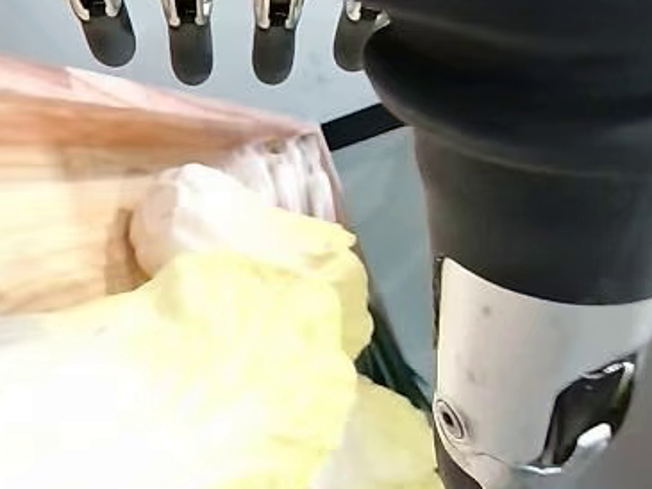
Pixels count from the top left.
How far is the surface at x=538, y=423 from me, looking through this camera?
~105 mm.
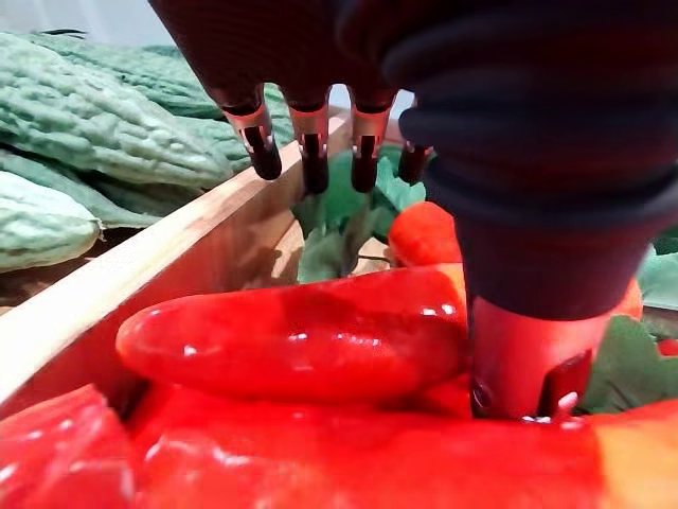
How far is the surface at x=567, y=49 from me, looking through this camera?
~38 mm.
